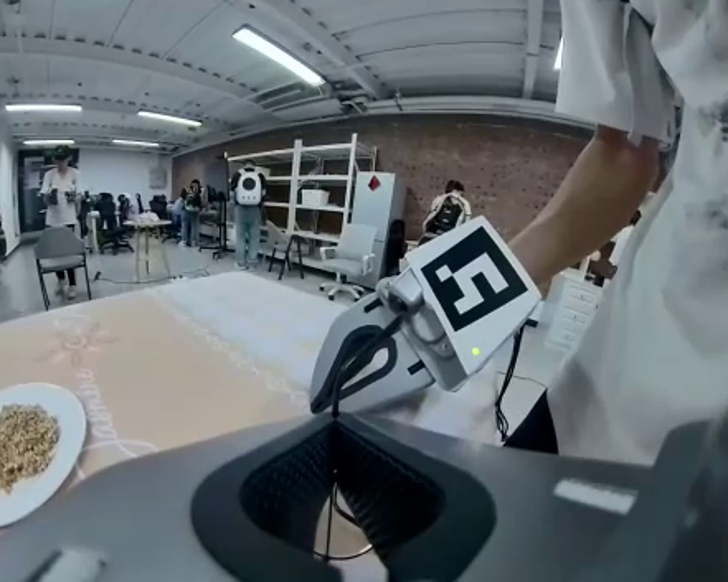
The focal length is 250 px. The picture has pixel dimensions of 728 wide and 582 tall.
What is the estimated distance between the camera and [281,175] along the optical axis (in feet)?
13.662

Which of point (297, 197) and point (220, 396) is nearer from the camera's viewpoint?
point (220, 396)

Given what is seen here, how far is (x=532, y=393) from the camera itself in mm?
1653

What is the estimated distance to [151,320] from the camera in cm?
28.8

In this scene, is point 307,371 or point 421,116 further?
point 421,116

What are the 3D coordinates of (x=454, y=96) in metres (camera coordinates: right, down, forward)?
(1.276, -2.578, 2.762)

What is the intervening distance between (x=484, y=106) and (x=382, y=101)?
1.398 meters

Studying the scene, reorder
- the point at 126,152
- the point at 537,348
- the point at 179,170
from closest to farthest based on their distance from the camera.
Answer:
the point at 537,348 → the point at 126,152 → the point at 179,170

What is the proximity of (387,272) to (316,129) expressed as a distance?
2.879 meters

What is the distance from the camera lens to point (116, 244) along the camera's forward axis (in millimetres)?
3347

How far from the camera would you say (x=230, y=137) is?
4421mm

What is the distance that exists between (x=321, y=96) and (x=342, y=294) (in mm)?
2946

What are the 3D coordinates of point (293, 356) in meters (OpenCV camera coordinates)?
(-0.087, 0.082, 0.291)

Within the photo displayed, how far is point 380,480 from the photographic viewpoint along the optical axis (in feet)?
0.239

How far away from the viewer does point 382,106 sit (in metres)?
3.112

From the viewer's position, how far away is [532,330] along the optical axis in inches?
113.00

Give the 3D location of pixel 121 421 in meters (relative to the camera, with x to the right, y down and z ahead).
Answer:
(-0.201, 0.112, 0.135)

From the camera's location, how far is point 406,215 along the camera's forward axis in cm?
350.8

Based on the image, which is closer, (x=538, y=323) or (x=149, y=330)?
(x=149, y=330)

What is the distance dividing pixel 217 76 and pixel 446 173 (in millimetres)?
3664

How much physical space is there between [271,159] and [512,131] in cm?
386.3

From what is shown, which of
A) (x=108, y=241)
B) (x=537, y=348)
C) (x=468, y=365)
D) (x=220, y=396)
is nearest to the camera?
(x=468, y=365)

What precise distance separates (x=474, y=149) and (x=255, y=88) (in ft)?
11.434
